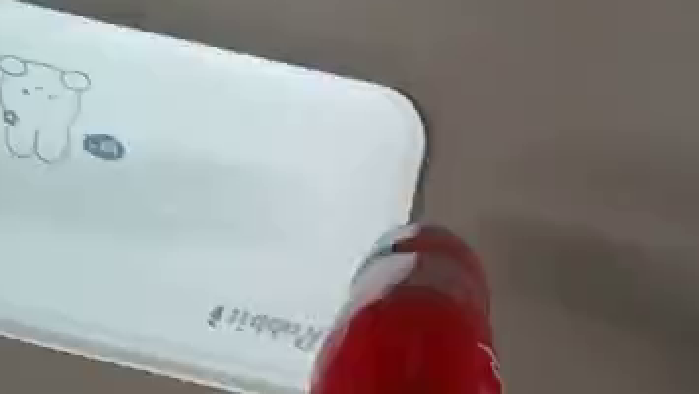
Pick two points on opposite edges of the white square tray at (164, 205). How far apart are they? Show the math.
Actual span ≈ 22.3 cm
Edge pixels: (122, 362), (195, 44)
Apparent span = √((195 − 122)² + (362 − 44)²) = 326 px
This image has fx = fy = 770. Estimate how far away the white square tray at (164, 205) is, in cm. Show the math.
Depth = focal length × actual span ÷ apparent span = 770 × 22.3 ÷ 326 = 52.7 cm
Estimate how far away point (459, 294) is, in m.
0.212
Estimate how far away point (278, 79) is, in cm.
47.6
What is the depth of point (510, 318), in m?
0.506
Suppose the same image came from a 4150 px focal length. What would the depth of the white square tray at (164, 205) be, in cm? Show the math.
Depth = focal length × actual span ÷ apparent span = 4150 × 22.3 ÷ 326 = 283.9 cm
